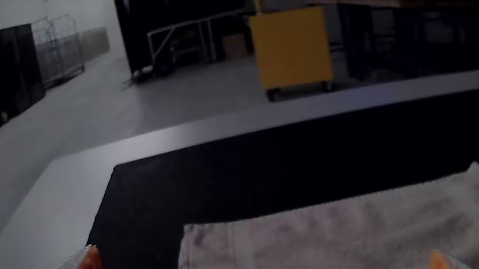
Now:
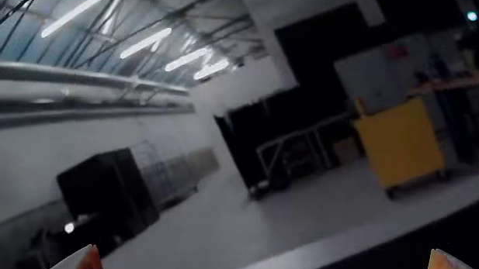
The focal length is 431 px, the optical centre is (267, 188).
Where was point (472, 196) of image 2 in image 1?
[357, 103]
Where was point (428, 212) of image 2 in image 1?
[307, 110]
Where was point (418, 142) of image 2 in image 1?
[310, 49]
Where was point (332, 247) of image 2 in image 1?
[201, 129]
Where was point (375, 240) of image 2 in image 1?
[246, 128]
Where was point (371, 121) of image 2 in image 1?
[265, 19]
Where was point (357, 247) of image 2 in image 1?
[226, 132]
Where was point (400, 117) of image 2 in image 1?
[296, 22]
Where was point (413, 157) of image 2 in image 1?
[302, 63]
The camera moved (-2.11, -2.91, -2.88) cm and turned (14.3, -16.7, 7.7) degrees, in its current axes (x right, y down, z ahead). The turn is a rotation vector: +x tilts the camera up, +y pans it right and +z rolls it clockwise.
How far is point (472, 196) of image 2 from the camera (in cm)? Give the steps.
In image 1: (357, 103)
Lens distortion: too large to triangulate
Estimated depth ~ 93.6 cm
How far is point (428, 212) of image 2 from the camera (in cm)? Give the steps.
In image 1: (307, 110)
Lens distortion: too large to triangulate
Estimated depth ~ 97.4 cm
